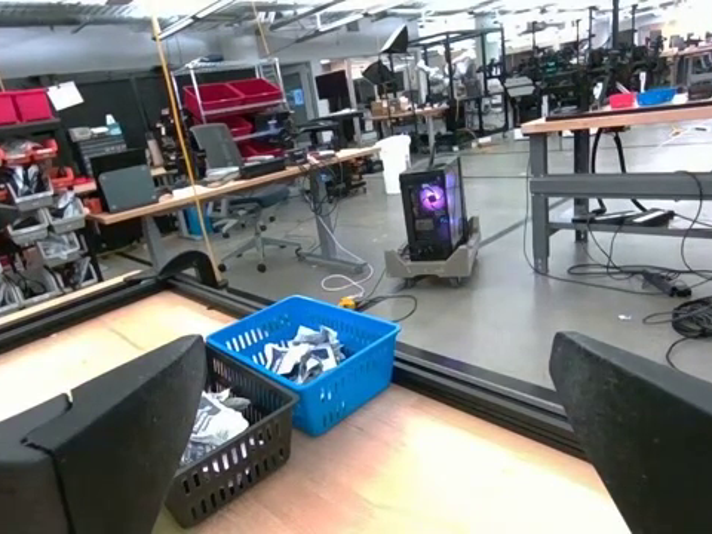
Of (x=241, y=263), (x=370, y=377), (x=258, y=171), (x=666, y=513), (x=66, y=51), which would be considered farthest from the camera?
(x=66, y=51)

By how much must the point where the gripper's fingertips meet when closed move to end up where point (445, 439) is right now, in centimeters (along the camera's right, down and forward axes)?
(6.2, 11.0, 25.1)

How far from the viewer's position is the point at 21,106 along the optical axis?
1977 mm

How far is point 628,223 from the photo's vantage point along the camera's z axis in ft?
7.38

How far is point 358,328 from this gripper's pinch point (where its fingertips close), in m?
0.35

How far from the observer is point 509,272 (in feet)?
8.22

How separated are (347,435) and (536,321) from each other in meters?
1.78

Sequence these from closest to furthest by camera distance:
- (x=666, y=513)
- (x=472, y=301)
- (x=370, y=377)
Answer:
(x=666, y=513)
(x=370, y=377)
(x=472, y=301)

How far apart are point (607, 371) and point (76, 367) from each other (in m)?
0.63

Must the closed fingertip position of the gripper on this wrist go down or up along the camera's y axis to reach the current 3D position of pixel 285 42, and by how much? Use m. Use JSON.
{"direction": "up", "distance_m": 1.928}

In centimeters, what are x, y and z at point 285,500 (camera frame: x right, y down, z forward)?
(-4.8, 15.9, 32.2)

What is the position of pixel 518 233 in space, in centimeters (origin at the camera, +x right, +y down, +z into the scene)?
(100.2, -20.6, 303.5)

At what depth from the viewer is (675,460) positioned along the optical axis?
0.07m

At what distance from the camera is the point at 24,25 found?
3559 millimetres

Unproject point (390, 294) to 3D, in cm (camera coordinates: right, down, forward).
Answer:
(17.3, 14.0, 245.0)

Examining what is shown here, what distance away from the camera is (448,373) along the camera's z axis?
0.42 m

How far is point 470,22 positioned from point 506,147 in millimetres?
1120

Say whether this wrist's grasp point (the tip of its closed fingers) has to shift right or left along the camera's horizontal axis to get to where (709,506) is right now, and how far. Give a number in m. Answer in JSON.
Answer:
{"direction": "right", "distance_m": 0.045}

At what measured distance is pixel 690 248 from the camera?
2503mm

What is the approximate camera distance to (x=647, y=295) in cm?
209.5

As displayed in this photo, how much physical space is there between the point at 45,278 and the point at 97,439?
272.5cm

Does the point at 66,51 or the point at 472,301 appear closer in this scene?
the point at 472,301

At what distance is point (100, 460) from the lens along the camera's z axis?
6.5 cm

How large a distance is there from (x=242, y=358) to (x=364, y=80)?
13.085ft

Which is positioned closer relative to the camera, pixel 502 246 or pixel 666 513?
pixel 666 513

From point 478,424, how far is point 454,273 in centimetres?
213.3
